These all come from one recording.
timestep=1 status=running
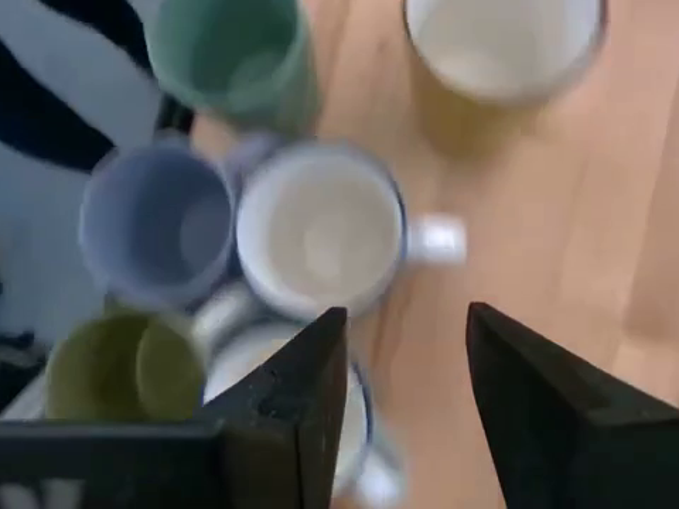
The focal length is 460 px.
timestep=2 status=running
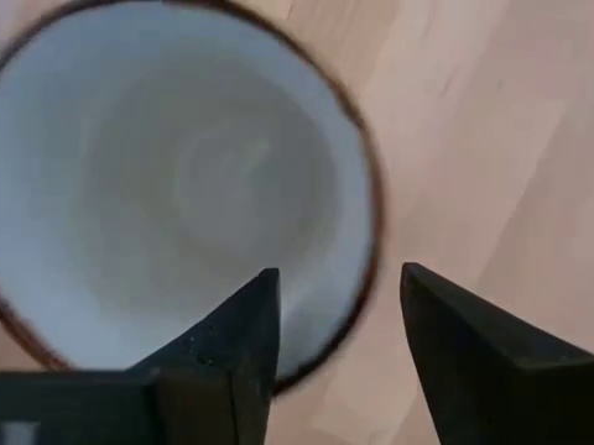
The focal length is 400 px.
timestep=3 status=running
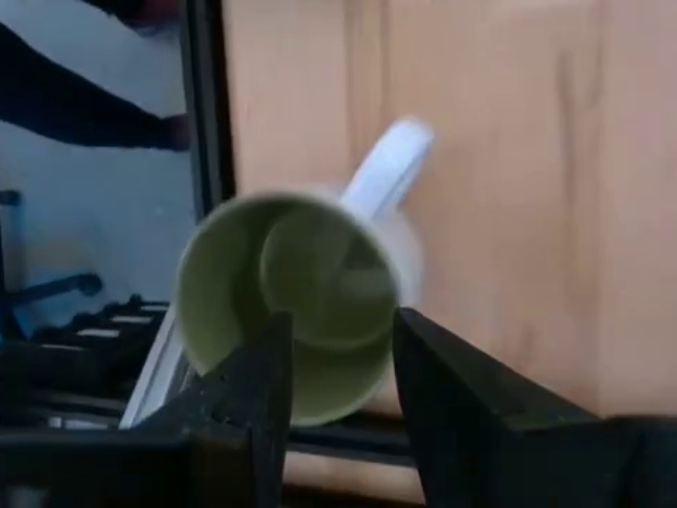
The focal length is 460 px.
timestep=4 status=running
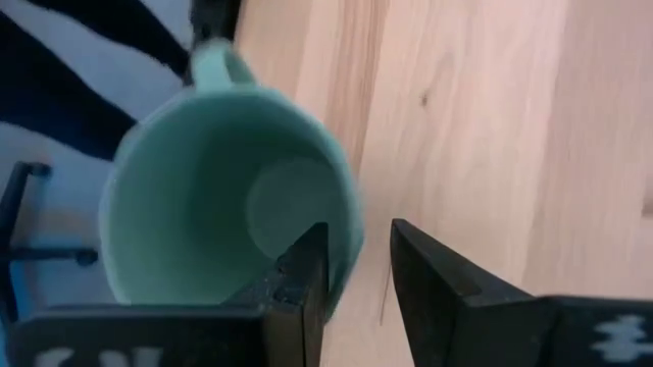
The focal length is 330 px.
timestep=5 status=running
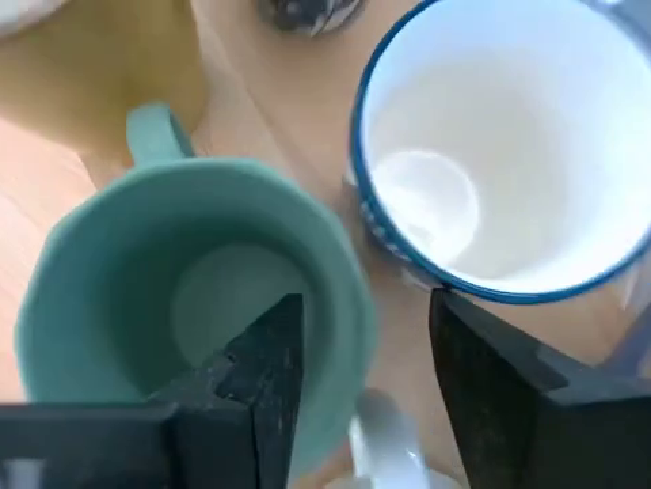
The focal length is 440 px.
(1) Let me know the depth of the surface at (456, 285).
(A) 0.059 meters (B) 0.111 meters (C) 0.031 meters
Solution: B
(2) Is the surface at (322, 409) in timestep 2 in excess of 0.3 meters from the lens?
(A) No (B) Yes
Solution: A
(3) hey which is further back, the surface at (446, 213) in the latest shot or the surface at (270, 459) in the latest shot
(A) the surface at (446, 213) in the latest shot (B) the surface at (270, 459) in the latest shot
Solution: A
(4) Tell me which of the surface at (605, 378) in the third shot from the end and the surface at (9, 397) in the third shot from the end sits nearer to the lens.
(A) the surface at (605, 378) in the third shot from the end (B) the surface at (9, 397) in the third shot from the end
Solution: A
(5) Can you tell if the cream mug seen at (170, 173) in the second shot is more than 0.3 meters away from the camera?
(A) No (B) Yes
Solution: A
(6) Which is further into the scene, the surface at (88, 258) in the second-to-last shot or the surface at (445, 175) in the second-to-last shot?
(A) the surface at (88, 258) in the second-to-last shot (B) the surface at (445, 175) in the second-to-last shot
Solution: A
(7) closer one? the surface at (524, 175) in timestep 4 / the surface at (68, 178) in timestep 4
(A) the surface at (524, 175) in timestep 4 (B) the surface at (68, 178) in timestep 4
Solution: A
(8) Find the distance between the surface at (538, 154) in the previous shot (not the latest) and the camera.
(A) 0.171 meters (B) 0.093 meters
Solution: A
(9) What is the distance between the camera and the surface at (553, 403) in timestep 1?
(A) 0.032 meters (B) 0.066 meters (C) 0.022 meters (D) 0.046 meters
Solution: B
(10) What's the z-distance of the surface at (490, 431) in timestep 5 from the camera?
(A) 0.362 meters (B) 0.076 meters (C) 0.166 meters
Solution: B
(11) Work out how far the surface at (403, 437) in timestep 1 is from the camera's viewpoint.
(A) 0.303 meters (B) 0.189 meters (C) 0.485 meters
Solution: A
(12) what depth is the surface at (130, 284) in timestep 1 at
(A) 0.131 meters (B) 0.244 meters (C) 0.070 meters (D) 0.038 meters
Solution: B
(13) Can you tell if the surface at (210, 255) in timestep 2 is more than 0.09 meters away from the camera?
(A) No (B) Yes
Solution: B
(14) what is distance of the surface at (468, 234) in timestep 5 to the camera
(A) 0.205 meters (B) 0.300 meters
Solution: A
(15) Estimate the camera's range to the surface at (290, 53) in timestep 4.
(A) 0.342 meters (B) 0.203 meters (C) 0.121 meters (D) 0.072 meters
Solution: B
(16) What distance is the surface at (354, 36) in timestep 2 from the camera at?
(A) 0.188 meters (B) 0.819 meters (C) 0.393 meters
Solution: A
